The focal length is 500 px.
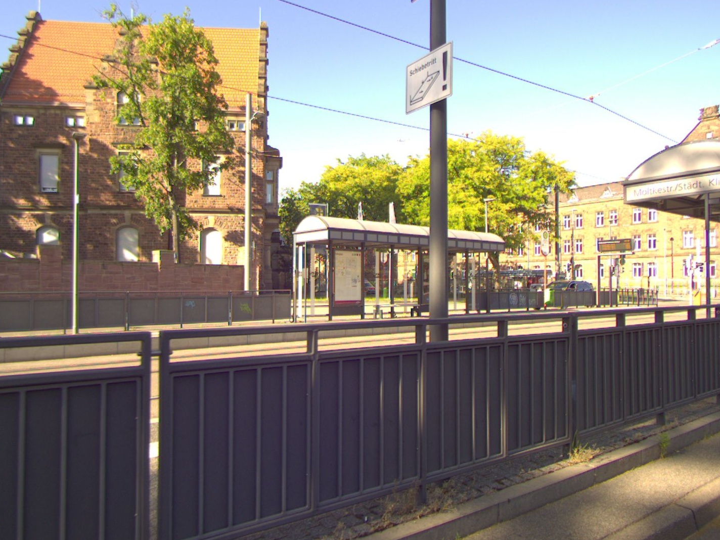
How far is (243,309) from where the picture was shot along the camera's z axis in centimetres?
1436

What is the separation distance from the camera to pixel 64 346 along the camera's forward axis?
9.29 m

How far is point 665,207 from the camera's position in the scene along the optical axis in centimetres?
906

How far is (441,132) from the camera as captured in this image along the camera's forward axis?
2.96 meters

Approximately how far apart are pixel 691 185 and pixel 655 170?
0.52 meters

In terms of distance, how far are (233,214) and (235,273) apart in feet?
29.1

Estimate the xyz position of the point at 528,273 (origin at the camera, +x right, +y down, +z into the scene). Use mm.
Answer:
(21011, 453, 64883)

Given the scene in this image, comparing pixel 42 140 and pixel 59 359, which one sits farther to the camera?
pixel 42 140

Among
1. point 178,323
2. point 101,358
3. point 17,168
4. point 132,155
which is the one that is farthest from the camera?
point 17,168

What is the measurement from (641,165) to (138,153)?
1203 inches

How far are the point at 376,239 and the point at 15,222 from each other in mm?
27110

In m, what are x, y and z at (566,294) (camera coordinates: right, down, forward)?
(10.25, 1.19, 25.97)

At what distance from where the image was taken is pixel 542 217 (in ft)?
134

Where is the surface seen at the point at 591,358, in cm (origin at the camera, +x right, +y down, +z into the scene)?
(171, 63, 388)

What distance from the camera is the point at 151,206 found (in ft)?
90.6

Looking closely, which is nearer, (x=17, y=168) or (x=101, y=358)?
(x=101, y=358)

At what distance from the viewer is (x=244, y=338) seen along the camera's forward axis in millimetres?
11799

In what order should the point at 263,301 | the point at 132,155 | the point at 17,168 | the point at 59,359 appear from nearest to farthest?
the point at 59,359 → the point at 263,301 → the point at 132,155 → the point at 17,168

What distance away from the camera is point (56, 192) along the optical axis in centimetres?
3108

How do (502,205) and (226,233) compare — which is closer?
(226,233)

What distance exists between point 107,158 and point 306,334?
82.1 ft

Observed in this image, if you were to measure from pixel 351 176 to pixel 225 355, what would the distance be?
41467mm

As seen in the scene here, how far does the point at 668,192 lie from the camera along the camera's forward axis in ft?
25.1
